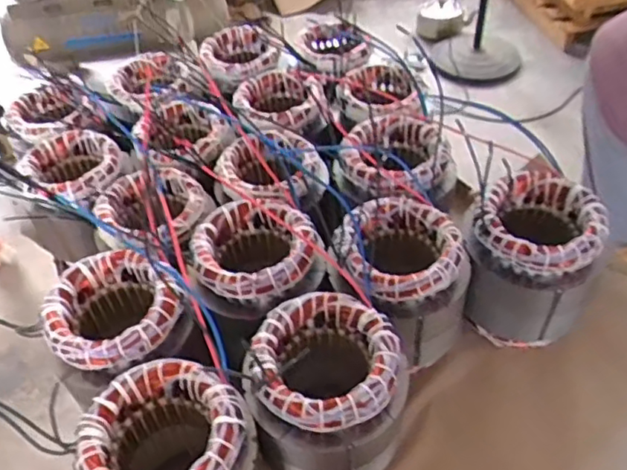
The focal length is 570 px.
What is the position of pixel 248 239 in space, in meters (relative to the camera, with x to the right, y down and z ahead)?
(-0.080, 0.006, 0.700)

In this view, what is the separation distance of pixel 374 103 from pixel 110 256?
0.437 metres

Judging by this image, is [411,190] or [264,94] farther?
[264,94]

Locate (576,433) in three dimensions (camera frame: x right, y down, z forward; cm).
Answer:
(31.4, 23.8, 68.7)

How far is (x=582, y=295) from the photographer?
64.0 cm

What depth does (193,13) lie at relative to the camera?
2.437 meters

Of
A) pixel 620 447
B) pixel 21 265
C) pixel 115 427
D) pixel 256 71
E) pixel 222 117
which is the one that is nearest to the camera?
pixel 115 427

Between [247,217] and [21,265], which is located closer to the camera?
[247,217]

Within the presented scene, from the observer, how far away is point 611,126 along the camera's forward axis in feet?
3.855

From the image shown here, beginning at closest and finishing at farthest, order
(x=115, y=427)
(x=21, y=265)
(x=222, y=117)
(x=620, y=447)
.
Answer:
1. (x=115, y=427)
2. (x=620, y=447)
3. (x=222, y=117)
4. (x=21, y=265)

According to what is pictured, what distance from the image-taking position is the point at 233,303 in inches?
24.50

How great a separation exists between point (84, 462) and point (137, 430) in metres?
0.071

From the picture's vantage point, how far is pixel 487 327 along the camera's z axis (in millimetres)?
704

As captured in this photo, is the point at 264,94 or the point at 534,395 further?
the point at 264,94

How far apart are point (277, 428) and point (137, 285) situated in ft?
0.759

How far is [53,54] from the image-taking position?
256.4 cm

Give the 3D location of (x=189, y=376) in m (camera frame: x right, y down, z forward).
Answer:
(-0.113, 0.128, 0.520)

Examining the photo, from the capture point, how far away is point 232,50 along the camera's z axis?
3.322ft

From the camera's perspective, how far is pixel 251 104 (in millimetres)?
889

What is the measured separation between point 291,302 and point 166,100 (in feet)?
1.549

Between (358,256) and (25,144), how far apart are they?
21.70 inches

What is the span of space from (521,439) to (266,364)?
376mm

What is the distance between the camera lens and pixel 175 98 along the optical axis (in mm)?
877
